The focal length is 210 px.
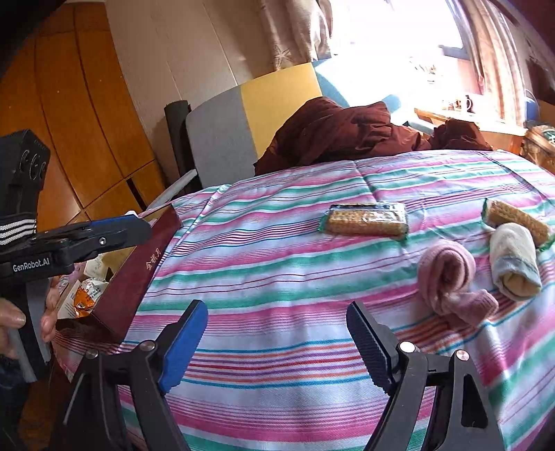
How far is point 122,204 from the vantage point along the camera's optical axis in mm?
1066

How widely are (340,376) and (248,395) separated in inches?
2.50

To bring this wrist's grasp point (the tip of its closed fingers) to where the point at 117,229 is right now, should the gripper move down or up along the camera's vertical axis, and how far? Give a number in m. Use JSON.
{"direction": "up", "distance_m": 0.046}

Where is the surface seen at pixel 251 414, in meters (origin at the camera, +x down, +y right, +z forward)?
(0.112, -0.016, 0.106)

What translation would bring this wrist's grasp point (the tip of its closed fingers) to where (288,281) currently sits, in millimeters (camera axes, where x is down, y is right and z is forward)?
(-1, 10, 73)

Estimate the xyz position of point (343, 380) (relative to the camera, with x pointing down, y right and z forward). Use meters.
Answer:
(0.088, 0.043, 0.112)

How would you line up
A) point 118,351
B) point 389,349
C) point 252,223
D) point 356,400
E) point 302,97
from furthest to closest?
1. point 302,97
2. point 252,223
3. point 118,351
4. point 356,400
5. point 389,349

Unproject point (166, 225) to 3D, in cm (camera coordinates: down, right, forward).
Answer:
(-3.2, -19.1, 33.5)

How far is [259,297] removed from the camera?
0.196 m

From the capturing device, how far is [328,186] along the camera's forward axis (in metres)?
0.349

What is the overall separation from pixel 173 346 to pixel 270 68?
136.1cm

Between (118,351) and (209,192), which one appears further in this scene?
(209,192)

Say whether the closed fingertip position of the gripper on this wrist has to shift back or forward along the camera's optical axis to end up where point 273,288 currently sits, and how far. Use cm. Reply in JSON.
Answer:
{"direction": "forward", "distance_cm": 6.9}

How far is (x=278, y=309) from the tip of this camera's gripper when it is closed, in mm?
51

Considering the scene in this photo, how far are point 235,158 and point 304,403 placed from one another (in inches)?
42.31

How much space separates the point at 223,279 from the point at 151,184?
1454 millimetres

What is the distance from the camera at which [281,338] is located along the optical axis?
153 mm

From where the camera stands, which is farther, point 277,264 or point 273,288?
point 277,264

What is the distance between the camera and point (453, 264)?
10.2cm

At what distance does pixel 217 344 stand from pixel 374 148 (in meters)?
0.437

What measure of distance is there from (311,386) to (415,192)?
0.951 ft

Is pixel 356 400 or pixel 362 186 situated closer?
pixel 356 400

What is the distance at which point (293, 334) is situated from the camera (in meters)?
0.152

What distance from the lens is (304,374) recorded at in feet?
0.402

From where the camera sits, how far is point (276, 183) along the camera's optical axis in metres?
0.416

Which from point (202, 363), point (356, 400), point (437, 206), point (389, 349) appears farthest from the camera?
point (437, 206)

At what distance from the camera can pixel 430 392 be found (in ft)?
0.264
